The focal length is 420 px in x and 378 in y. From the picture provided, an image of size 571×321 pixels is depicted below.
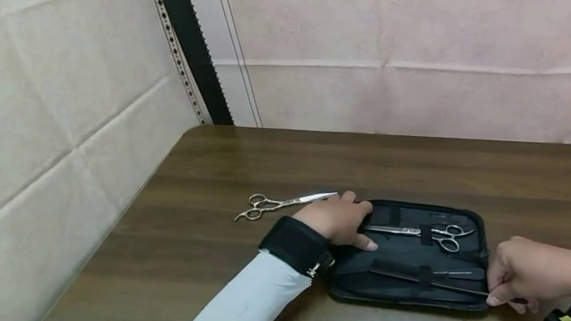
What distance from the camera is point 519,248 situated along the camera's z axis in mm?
438

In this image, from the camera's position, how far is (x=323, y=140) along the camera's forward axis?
2.741ft

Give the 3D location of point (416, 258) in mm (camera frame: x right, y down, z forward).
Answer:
(179, 151, 556)

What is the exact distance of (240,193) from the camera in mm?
723

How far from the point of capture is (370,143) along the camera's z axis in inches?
31.81

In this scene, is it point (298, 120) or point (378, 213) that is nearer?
point (378, 213)

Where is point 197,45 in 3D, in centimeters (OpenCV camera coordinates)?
(-14.9, -22.1, 75.3)

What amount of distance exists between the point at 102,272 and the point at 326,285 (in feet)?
1.02

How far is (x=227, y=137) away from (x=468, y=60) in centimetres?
49.3

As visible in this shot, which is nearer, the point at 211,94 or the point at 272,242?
the point at 272,242

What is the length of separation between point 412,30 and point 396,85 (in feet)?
0.37

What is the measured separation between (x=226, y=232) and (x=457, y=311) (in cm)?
35.8

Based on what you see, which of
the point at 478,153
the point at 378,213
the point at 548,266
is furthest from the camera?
the point at 478,153

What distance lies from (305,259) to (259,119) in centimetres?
44.8

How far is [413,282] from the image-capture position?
52.5 cm

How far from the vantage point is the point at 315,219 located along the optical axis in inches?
19.59

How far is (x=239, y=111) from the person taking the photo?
0.85 m

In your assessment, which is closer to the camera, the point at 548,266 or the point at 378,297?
the point at 548,266

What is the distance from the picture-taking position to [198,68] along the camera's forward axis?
794 mm

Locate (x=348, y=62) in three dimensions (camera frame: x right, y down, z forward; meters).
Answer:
(0.109, -0.189, 0.714)

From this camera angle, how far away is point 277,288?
1.515 ft

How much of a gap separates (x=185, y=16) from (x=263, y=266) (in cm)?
48.2

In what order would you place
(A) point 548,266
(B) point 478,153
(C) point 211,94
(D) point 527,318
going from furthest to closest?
(C) point 211,94 → (B) point 478,153 → (D) point 527,318 → (A) point 548,266
